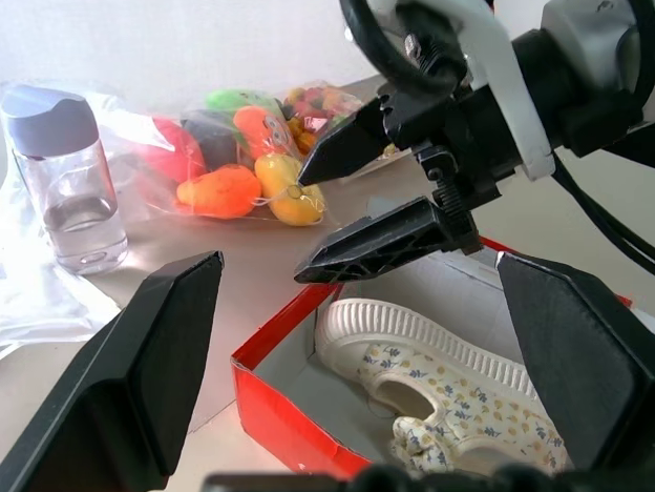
- distance camera to the shoe at 444,371: 229 mm
- nearer item, the spot at 477,374 vs the spot at 129,184: The spot at 477,374
- more distant of the spot at 464,110 / the spot at 106,305: The spot at 106,305
- measured distance the shoe at 444,371 to the spot at 106,305: 231 mm
- shallower of the spot at 645,17 and the spot at 535,375: The spot at 535,375
- distance from camera to the spot at 166,63: 580 mm
